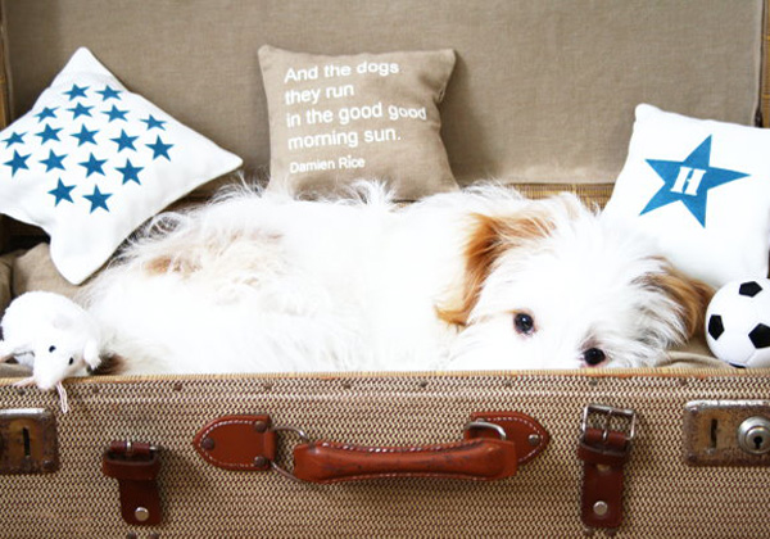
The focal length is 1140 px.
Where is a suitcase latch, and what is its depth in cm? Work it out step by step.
Pixel: (605, 463)
Edge pixels: (599, 528), (608, 406)
Apparent size = √((608 - 599)² + (528 - 406)²) = 122 px
Physical size ≈ 7.4 cm
Distance = focal length × physical size / apparent size = 1140 × 7.4 / 122 = 69.1 cm
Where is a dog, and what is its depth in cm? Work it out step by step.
Pixel: (390, 285)
Edge pixels: (87, 290), (709, 290)
Apparent size = 709 - 87 = 622 px
Physical size ≈ 43.8 cm
Distance = focal length × physical size / apparent size = 1140 × 43.8 / 622 = 80.3 cm
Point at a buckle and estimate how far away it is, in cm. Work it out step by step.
Pixel: (608, 420)
Edge pixels: (583, 415), (635, 424)
Apparent size = √((635 - 583)² + (424 - 415)²) = 53 px
Physical size ≈ 3.2 cm
Distance = focal length × physical size / apparent size = 1140 × 3.2 / 53 = 68.8 cm
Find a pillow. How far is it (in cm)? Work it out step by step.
Pixel: (357, 119)
Edge pixels: (270, 112), (439, 130)
Apparent size = √((439 - 270)² + (130 - 112)²) = 170 px
Physical size ≈ 14.7 cm
Distance = focal length × physical size / apparent size = 1140 × 14.7 / 170 = 98.6 cm
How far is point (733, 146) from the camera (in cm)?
90.6
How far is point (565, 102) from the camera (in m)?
1.021
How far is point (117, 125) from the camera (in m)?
0.951
